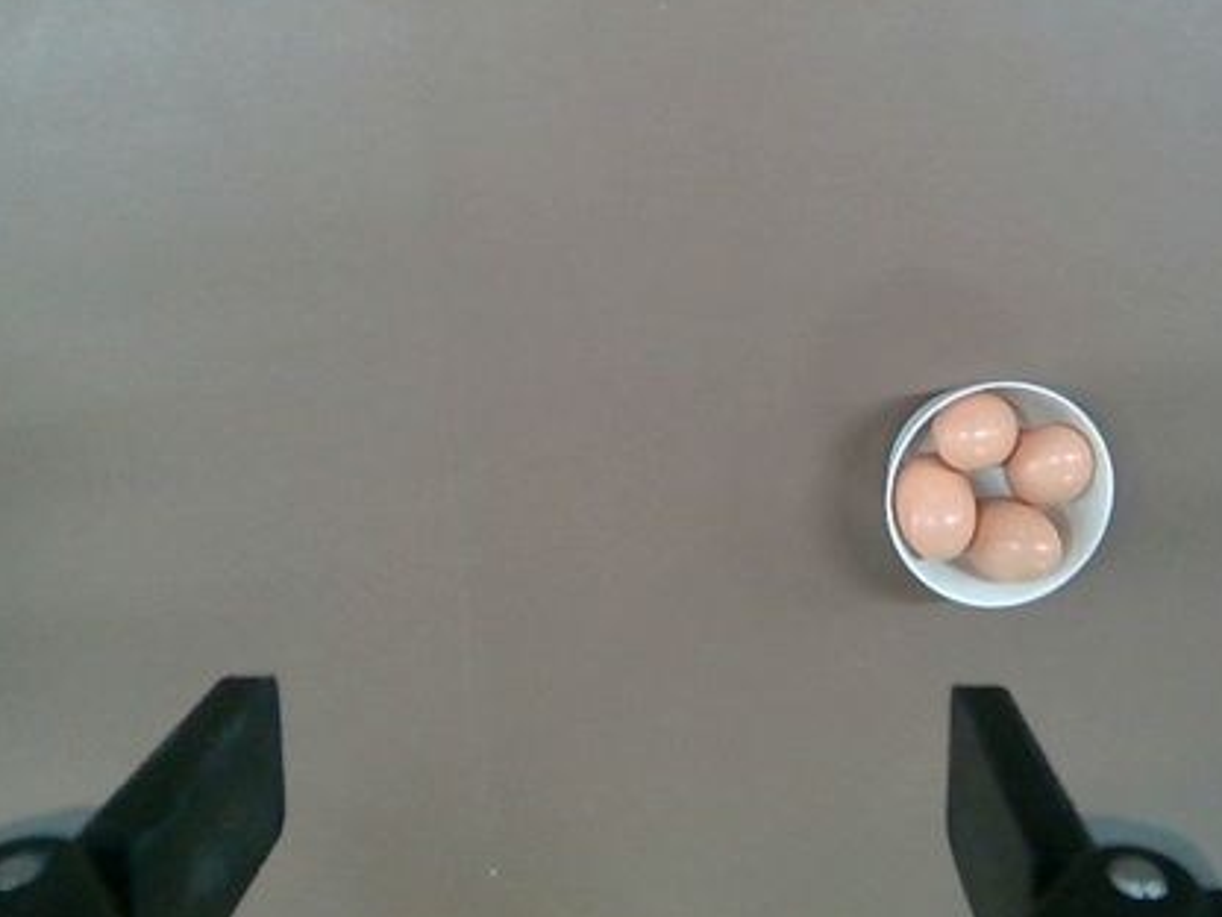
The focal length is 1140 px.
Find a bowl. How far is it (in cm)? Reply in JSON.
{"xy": [1041, 407], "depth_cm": 59.8}
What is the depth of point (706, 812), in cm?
63.8
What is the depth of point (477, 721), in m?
0.623
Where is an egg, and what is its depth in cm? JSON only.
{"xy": [932, 495], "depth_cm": 57.6}
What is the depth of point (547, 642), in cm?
61.9
